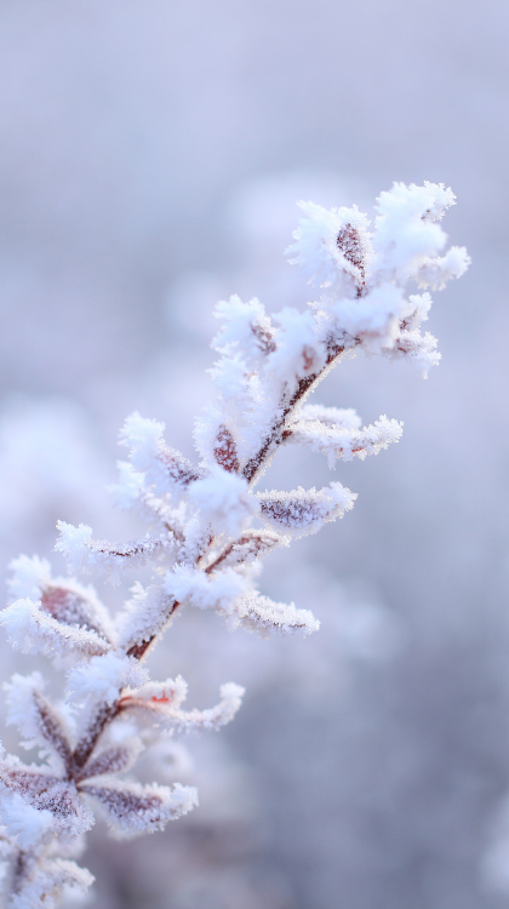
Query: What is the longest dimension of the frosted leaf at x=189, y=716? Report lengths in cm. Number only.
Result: 1.9
